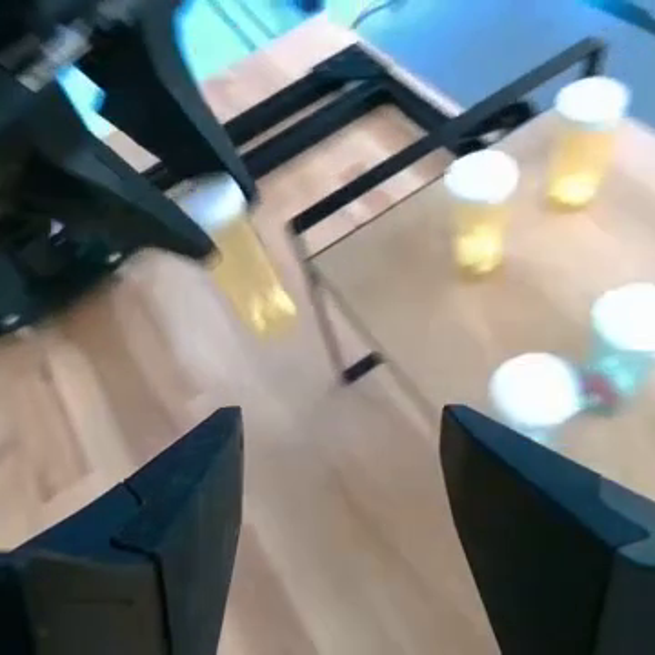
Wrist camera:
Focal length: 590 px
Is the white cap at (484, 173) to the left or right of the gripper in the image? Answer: right
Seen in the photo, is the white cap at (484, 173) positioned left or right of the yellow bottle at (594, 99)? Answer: left
